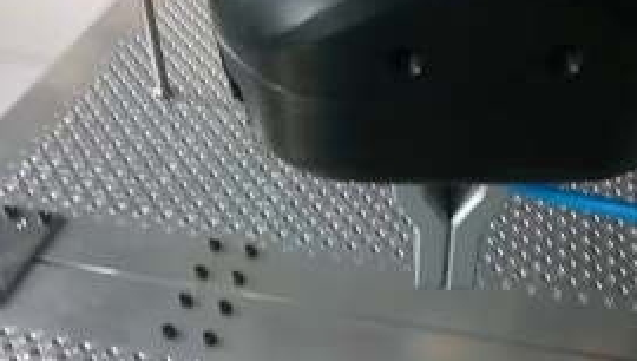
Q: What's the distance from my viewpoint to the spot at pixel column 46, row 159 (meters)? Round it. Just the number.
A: 0.68
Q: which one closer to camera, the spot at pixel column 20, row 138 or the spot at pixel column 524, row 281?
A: spot at pixel column 524, row 281
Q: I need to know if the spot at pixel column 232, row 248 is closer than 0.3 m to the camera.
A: No
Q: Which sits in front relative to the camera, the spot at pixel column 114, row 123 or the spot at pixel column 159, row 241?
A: spot at pixel column 159, row 241
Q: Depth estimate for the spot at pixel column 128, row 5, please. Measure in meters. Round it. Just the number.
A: 0.90
